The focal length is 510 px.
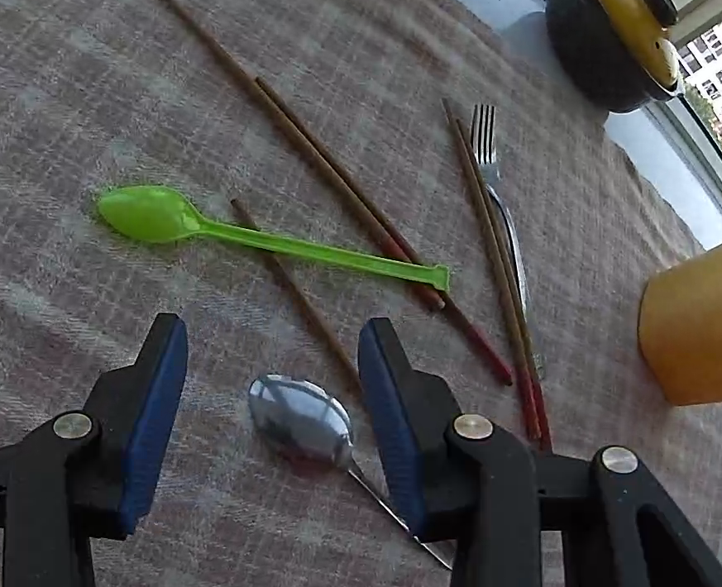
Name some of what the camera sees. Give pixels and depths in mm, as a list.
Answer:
- metal fork (494, 183): 325 mm
- metal spoon (304, 415): 220 mm
- green plastic spoon (184, 225): 198 mm

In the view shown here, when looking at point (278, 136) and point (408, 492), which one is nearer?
point (408, 492)

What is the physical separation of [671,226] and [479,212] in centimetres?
33.9

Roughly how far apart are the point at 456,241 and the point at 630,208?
254 mm

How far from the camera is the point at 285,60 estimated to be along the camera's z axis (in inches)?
10.00

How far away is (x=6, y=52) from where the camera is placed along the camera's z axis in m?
0.169

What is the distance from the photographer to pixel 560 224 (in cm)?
36.0

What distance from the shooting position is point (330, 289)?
24.1cm

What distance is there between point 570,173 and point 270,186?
0.269m

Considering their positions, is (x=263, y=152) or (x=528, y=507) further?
(x=263, y=152)

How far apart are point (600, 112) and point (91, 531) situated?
530mm

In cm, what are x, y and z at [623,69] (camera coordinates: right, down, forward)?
(25.0, -18.8, 39.1)

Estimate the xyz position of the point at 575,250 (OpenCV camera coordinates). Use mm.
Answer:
(164, -27, 365)

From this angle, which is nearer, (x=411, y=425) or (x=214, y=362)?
(x=411, y=425)

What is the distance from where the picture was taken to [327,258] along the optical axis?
9.38 inches

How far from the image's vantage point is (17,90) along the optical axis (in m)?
0.171

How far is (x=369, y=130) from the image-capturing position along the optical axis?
0.902 ft

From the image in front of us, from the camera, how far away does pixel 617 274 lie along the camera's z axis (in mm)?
396
